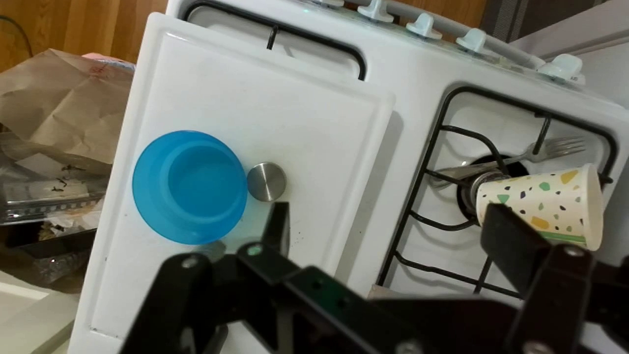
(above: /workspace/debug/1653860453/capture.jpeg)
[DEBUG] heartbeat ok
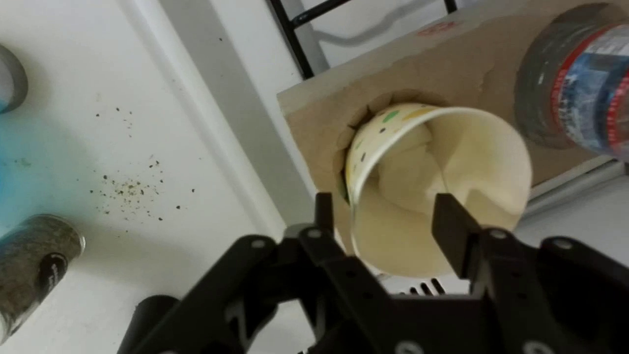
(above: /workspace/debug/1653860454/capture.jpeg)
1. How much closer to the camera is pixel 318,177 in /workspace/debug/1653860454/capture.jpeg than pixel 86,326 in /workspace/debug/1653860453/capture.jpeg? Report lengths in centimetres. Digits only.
24.7
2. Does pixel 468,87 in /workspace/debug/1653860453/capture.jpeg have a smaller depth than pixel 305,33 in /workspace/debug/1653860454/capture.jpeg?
nope
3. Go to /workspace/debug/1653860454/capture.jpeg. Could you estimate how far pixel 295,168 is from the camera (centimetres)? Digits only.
31.0
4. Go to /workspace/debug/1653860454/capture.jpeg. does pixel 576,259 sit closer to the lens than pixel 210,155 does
yep
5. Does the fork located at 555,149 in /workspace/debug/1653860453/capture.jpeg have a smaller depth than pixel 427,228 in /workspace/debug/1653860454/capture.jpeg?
nope
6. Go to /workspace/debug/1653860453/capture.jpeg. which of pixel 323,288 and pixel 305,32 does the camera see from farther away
pixel 305,32
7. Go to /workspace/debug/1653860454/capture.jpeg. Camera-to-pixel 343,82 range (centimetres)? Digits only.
19.5
